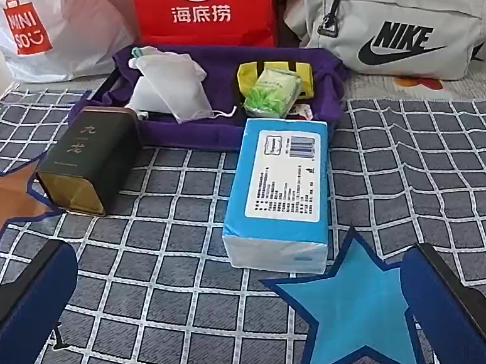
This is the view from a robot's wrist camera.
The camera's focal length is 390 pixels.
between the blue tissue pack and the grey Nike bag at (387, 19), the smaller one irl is the blue tissue pack.
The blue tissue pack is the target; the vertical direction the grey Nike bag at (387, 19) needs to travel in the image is down.
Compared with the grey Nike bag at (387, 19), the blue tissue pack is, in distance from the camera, closer.
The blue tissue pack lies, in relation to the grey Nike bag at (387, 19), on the left side of it in the image.
